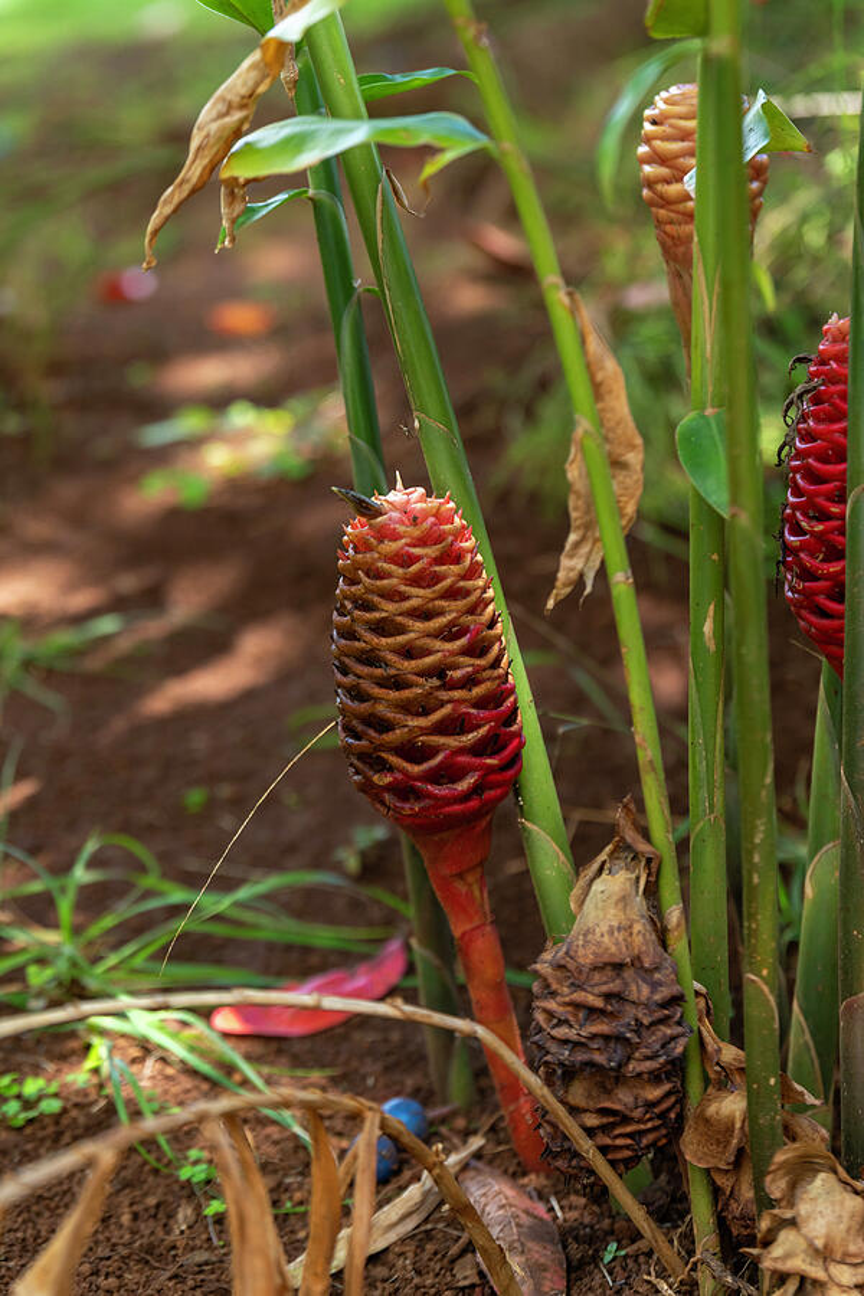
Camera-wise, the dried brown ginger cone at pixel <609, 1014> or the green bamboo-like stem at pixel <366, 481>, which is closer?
The dried brown ginger cone.
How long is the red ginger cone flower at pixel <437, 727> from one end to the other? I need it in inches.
11.2in.
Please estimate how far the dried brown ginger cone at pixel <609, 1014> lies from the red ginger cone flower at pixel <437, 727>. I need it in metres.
0.138m.
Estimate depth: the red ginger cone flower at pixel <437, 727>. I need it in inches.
31.7in.
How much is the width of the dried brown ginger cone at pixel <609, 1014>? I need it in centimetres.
6.1cm.
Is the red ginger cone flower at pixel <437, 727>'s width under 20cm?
Yes.
